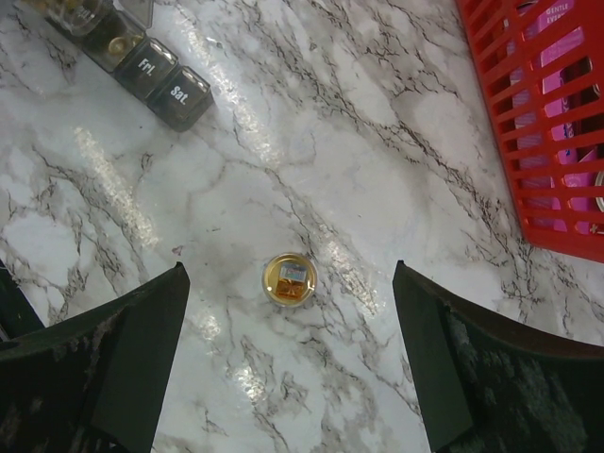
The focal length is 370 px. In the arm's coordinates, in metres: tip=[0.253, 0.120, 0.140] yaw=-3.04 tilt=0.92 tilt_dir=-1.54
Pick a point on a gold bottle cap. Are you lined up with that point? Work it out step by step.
Gold bottle cap: pixel (290, 274)
Spot straight below the gripper: (280, 263)
Gap right in the picture: about 0.006 m
Gap up in the picture: about -0.008 m
Picture right, in the arm's axes = (cos(yaw), sin(yaw)) = (cos(-3.04), sin(-3.04)) = (-0.995, -0.101)
Picture up, in the arm's axes = (-sin(yaw), cos(yaw)) = (0.101, -0.995)
Move = gap right * picture right + gap up * picture up = 0.006 * (-0.995, -0.101) + (-0.008) * (0.101, -0.995) = (-0.007, 0.007) m
Target = tip + move = (0.253, 0.120) + (-0.007, 0.007) = (0.246, 0.127) m
Length of the move = sqrt((-0.007)^2 + 0.007^2) = 0.010 m
Lined up (within 0.02 m)? 0.010 < 0.02, so yes
